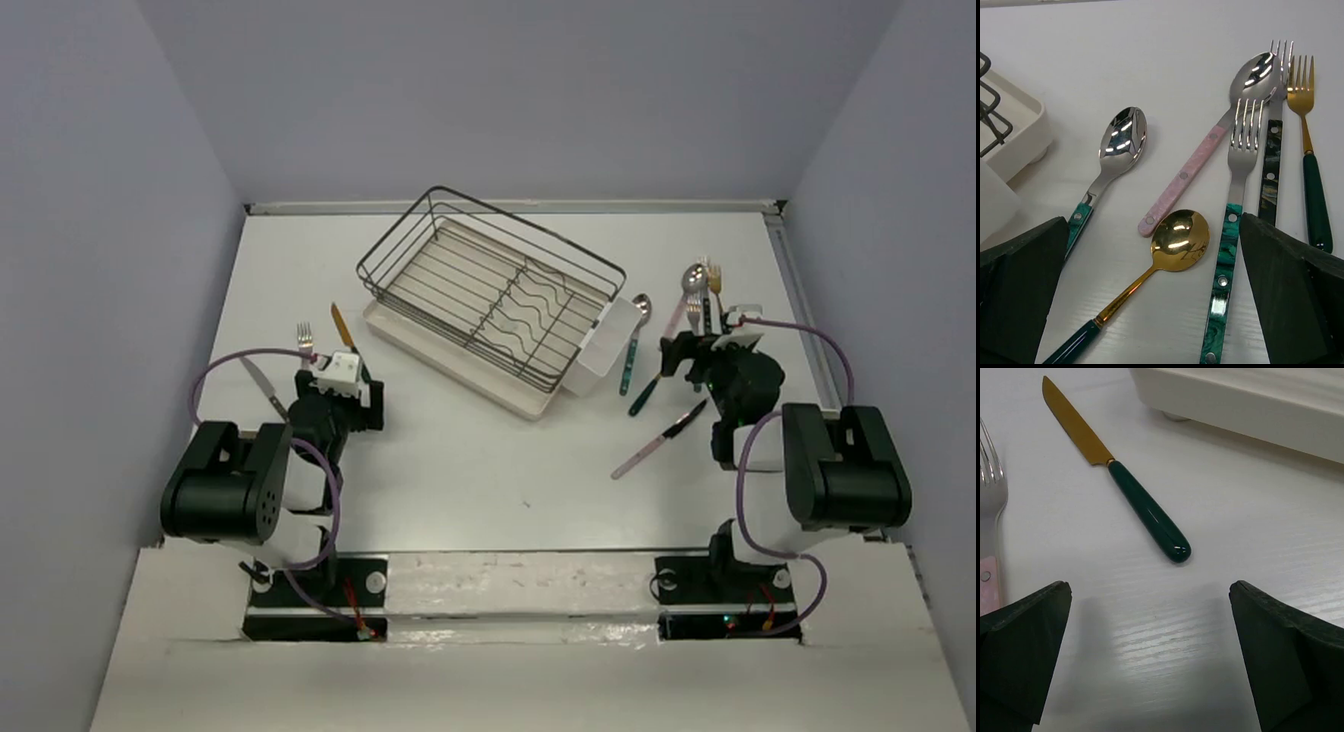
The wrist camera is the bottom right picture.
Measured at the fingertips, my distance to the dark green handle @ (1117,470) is 3 in.
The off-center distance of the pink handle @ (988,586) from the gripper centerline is 4 in left.
